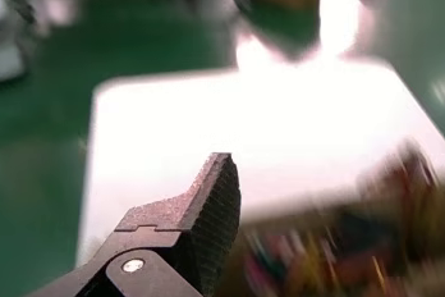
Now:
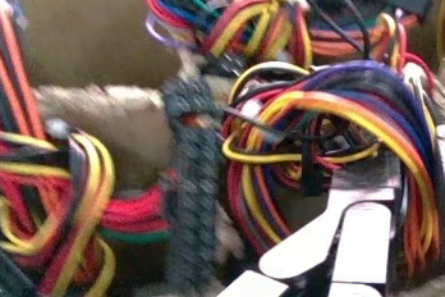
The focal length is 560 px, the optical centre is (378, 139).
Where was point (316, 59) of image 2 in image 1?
[339, 285]
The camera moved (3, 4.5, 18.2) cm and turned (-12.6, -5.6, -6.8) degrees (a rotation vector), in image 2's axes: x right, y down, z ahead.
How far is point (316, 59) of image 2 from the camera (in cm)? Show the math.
Match in image 1: (339, 285)
Lens distortion: small
Corrected for the turn = (339, 285) rotated by (12.6, 5.6, 6.8) degrees = (385, 156)
Parallax in y = 156 - 59 = 97 px
Pixels from centre = 156 - 139 = 17 px
Depth = (focal length * move down - pixels from centre * move ahead) / parallax = (560 * 4.5 - 17 * 18.2) / 97 = (2520 - 309.4) / 97 = 2210.6 / 97 = 22.8 cm
